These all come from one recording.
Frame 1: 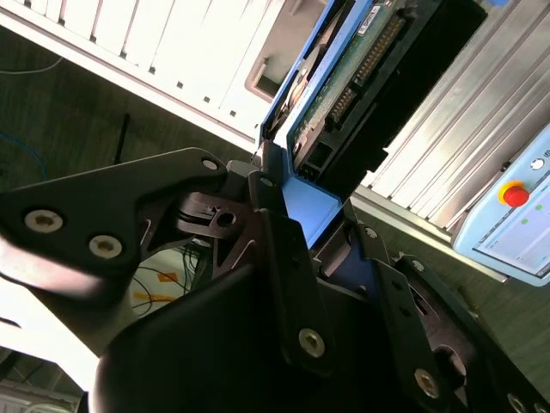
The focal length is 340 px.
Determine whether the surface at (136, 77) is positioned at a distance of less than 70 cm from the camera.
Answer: Yes.
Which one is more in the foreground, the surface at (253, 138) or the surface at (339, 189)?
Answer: The surface at (339, 189).
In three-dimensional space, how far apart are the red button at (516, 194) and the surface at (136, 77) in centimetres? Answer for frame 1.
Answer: 54.7 cm.
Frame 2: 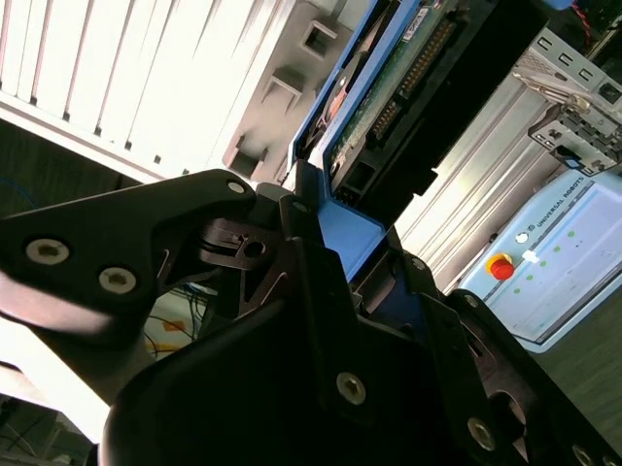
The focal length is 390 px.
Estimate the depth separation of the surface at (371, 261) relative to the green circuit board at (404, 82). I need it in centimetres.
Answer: 2.4 cm.
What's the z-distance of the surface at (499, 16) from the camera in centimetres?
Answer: 10.1 cm.
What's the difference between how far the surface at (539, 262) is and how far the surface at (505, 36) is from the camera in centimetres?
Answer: 44.7 cm.
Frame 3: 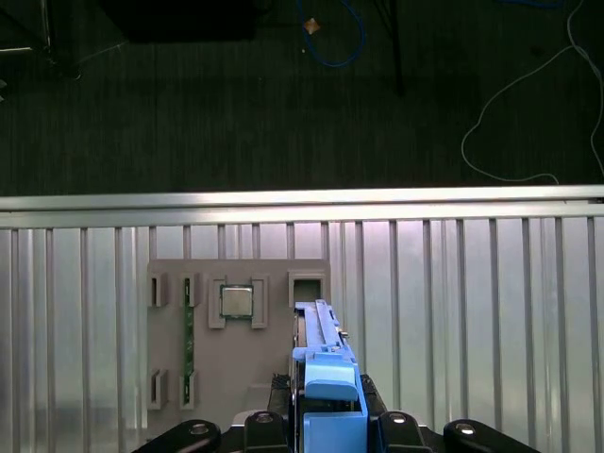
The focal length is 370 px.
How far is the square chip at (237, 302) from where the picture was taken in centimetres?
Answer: 40.7 cm.
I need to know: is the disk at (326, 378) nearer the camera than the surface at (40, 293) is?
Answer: Yes.
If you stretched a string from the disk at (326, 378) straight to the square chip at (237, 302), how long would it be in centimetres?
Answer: 29.8 cm.
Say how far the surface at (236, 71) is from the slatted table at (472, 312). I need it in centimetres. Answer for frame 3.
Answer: 111.2 cm.
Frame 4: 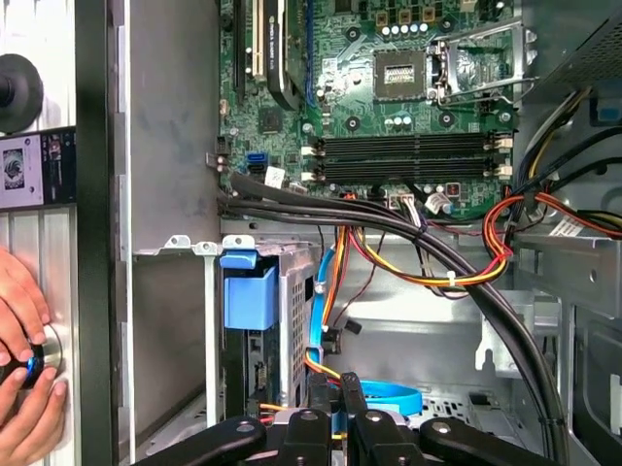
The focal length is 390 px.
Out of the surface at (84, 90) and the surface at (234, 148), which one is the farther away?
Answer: The surface at (234, 148).
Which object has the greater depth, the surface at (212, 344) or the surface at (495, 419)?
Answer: The surface at (495, 419).
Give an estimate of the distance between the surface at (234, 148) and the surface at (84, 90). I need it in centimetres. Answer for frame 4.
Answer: 15.7 cm.
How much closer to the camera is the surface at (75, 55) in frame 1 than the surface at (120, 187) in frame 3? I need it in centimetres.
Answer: 79.1 cm.
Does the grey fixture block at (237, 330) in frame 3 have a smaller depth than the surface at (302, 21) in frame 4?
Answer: No.
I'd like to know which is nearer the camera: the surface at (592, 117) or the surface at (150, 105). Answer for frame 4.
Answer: The surface at (150, 105).
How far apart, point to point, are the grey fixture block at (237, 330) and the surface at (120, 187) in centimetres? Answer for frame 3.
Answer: 100.4 cm.
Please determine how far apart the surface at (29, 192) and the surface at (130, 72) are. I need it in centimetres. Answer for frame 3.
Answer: 52.3 cm.
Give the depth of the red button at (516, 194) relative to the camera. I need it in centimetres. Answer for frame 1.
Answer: 46.8 cm.
